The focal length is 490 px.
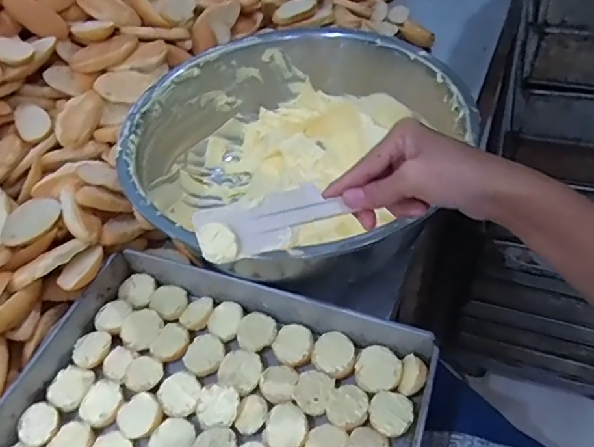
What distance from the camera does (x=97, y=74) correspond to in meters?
0.673

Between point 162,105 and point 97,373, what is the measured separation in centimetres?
32.2

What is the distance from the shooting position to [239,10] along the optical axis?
0.753 m

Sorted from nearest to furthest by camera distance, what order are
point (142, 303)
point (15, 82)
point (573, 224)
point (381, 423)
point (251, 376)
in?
point (573, 224) → point (381, 423) → point (251, 376) → point (142, 303) → point (15, 82)

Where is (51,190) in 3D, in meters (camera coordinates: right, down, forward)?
(-0.288, -0.038, 0.571)

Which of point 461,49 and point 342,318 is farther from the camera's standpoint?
point 461,49

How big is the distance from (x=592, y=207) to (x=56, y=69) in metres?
0.615

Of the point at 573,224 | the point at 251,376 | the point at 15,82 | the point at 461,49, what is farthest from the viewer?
the point at 461,49

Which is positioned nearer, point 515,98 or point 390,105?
point 515,98

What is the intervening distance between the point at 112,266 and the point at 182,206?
0.398ft

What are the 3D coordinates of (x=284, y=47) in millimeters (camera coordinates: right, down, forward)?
(-17, -239, 662)

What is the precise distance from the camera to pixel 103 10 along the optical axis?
68.2 centimetres

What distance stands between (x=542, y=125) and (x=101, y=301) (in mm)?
511

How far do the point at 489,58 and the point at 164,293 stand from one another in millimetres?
662

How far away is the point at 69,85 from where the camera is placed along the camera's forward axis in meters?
0.632

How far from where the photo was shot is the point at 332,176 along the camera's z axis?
0.635m

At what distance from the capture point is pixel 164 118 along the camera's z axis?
0.617 metres

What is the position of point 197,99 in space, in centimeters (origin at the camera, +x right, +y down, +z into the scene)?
(-13.5, -16.9, 66.4)

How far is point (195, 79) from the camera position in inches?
25.59

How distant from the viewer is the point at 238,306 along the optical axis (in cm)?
53.2

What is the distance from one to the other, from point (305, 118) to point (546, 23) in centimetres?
34.0

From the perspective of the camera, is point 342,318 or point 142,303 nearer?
point 342,318

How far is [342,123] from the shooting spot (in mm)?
701
